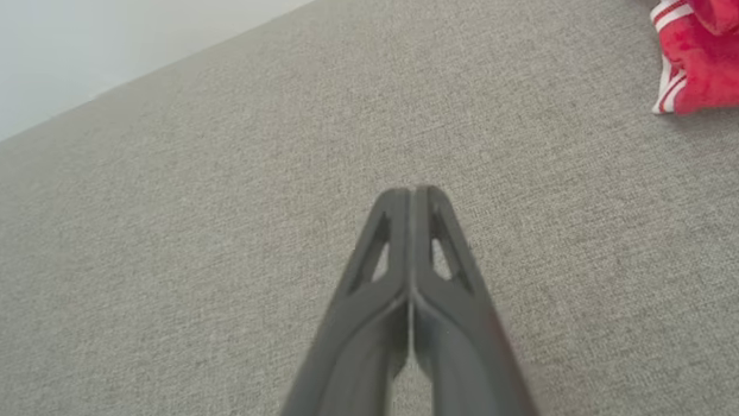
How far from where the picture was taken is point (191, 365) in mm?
214

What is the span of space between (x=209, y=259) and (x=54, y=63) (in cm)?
51.6

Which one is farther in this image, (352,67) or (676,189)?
(352,67)

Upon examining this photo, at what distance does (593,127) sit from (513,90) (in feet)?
0.139

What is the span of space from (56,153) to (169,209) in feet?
0.529

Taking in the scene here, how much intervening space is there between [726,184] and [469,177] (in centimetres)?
8.6

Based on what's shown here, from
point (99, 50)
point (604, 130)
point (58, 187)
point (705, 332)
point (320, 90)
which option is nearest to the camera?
point (705, 332)

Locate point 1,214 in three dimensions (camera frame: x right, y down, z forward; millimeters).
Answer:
(-212, 3, 359)

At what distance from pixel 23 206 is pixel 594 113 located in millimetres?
320

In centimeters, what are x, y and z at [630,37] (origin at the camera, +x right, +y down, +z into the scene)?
(10.8, -7.1, 23.0)

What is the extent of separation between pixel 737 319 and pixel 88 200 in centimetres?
30.5

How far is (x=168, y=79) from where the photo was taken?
423 mm

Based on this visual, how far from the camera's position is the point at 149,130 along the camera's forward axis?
361mm

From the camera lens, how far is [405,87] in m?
0.273

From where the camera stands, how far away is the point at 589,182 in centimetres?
19.2

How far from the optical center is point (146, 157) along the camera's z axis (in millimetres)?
333

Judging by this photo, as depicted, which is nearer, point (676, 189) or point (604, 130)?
point (676, 189)

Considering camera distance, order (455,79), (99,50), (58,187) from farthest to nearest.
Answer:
(99,50), (58,187), (455,79)

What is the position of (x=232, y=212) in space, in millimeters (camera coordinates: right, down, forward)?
(-59, 1, 261)

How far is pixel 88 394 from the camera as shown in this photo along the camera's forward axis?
0.746 feet

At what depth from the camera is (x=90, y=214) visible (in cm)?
31.1

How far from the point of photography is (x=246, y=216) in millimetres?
254

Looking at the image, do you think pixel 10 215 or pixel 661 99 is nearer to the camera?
pixel 661 99
